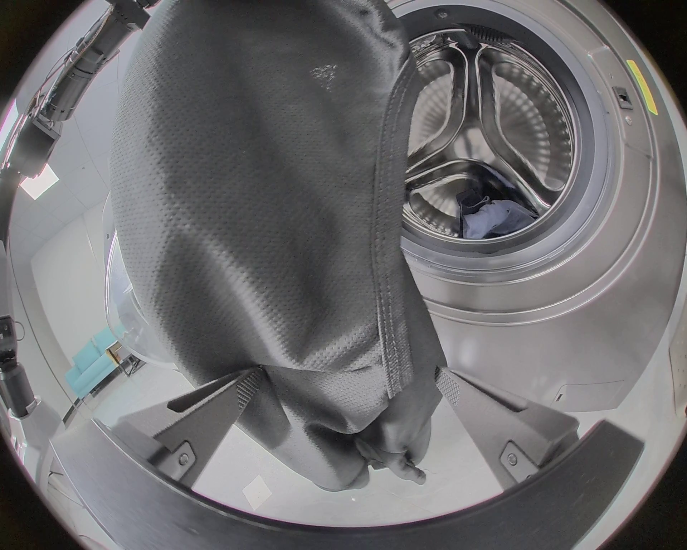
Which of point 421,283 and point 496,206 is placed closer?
point 421,283

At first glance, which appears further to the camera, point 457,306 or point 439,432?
point 439,432

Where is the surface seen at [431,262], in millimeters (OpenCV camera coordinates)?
(110, -15, 223)

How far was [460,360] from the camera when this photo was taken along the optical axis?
0.26 metres

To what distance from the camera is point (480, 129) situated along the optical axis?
0.27 metres

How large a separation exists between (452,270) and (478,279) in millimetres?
33

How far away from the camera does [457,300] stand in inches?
8.71

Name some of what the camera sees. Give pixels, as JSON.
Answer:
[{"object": "hanging fabric", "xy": [272, 216]}]

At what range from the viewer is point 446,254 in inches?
8.45

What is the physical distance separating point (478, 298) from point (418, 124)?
1.411ft

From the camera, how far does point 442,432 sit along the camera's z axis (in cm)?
26.7

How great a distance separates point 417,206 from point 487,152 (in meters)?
0.23

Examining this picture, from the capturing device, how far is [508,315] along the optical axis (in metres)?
0.18

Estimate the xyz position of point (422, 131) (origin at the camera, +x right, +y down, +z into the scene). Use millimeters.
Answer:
(189, -348, 365)

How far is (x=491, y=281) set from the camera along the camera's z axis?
0.588ft

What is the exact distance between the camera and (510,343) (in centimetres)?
18.8

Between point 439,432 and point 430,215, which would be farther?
point 430,215

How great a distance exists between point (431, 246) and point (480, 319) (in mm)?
118
